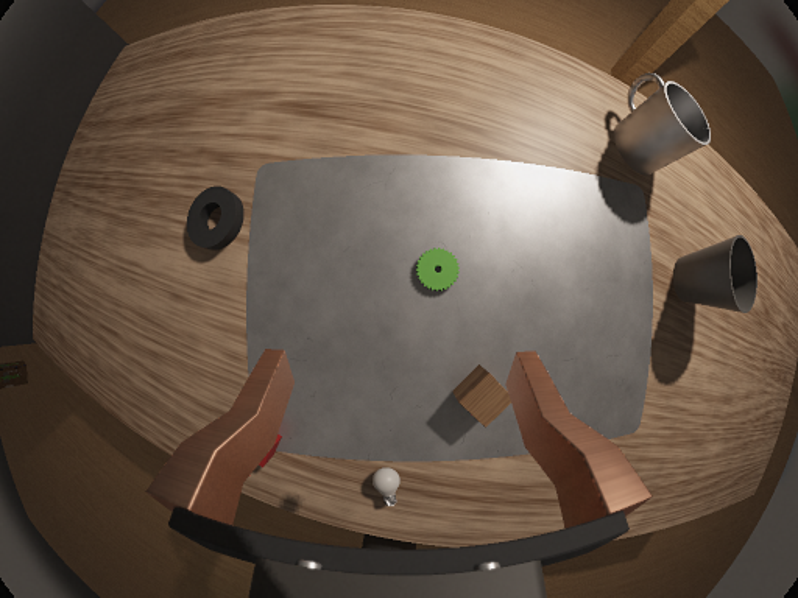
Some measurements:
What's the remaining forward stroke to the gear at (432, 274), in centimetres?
Close to 17.9 cm.
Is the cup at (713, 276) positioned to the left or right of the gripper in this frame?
I'd say right.
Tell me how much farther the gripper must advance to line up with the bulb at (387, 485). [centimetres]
About 5.2 cm.
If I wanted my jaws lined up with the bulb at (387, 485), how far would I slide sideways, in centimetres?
For the bulb at (387, 485): 1.3 cm to the left.
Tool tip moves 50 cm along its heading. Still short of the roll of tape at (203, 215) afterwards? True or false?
false
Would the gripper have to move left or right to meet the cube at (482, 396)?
Right, as far as I can tell.
